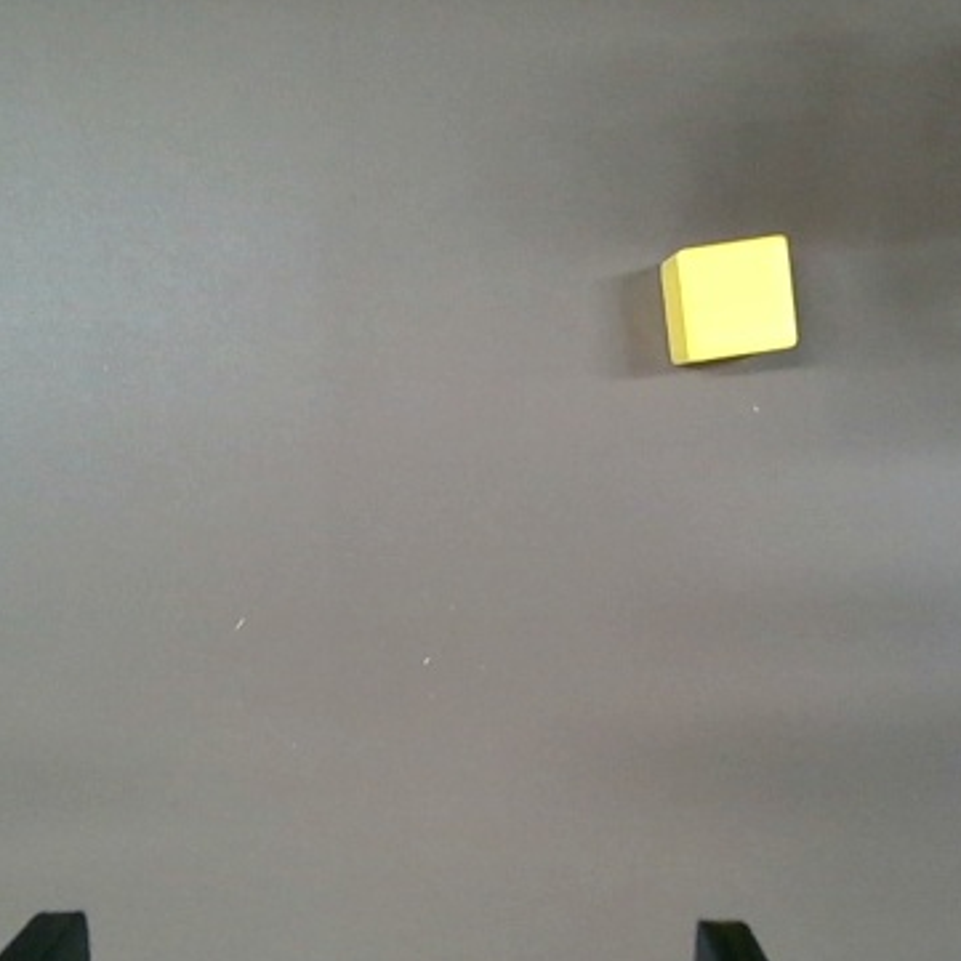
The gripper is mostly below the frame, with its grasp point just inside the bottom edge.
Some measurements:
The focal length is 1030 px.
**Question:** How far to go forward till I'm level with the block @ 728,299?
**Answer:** Approx. 31.4cm.

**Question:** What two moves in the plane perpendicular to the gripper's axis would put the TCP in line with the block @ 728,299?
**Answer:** Right 12.9cm, then up 14.6cm.

